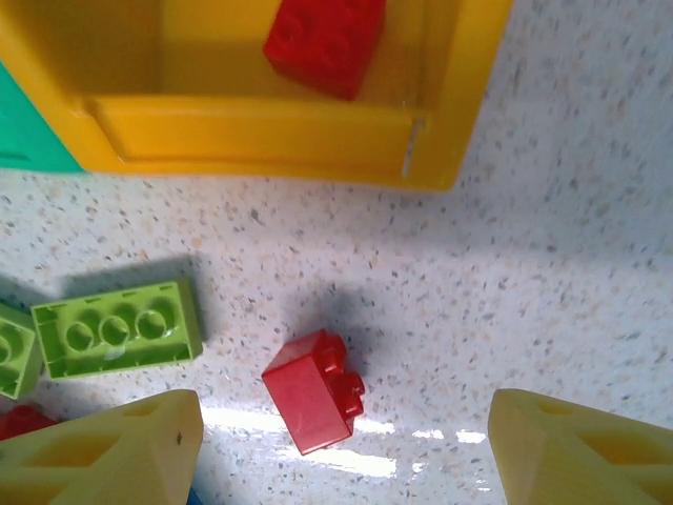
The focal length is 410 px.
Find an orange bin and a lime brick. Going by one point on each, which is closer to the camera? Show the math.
Orange bin: pixel (264, 130), depth ≈ 11.7 cm
Lime brick: pixel (117, 329), depth ≈ 16.7 cm
Depths: 11.7 < 16.7
Closer to the camera: orange bin
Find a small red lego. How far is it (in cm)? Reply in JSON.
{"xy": [313, 392], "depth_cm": 13.5}
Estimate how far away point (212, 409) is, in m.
0.174
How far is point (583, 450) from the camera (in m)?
0.063
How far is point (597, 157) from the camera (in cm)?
14.7
